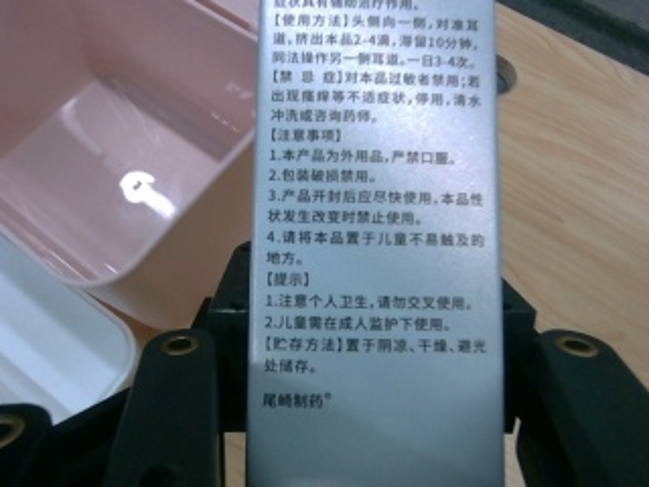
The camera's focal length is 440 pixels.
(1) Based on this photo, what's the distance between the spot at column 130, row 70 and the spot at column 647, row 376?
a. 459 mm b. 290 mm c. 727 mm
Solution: a
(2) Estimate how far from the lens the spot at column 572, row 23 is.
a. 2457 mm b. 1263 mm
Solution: b
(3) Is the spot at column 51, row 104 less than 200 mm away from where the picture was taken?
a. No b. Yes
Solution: a
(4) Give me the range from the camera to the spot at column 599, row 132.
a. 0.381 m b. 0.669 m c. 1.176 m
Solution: a
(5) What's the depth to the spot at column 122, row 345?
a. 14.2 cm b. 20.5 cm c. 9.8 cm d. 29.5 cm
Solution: d
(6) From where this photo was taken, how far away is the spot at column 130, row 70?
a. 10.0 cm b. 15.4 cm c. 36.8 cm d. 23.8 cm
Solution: c
